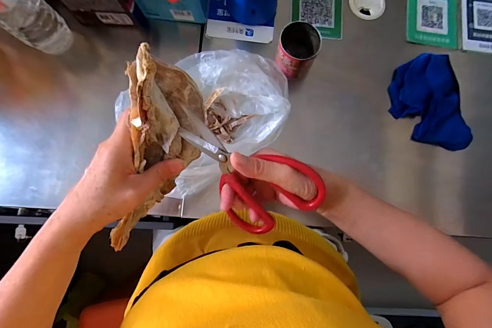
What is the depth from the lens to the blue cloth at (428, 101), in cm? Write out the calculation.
Edge pixels: (431, 53), (431, 145)
True size across the view ≈ 16.1 cm
Size in the image = 145 − 53 = 92 px
Focal length ≈ 260 px
Depth = focal length × true size ÷ size in the image = 260 × 16.1 ÷ 92 = 45.5 cm
